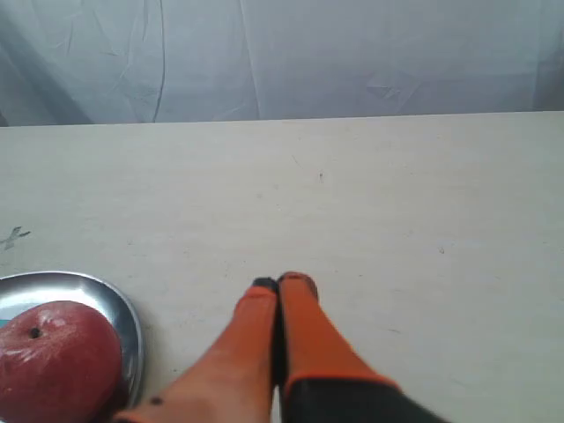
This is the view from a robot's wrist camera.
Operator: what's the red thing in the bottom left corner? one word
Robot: apple
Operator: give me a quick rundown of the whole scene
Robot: The camera looks across a pale tabletop with a grey-white sheet hanging behind it. A red, apple-like fruit sits in a shiny metal dish at the lower left, cut off by the frame. Orange and black gripper fingers reach in from the bottom center, and the rest of the table is mostly bare.
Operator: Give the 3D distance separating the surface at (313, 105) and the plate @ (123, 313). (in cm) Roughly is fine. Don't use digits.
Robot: Fifty-four centimetres
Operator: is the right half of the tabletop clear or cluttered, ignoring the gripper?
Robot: clear, nothing on it
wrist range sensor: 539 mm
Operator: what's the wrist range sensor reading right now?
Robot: 539 mm
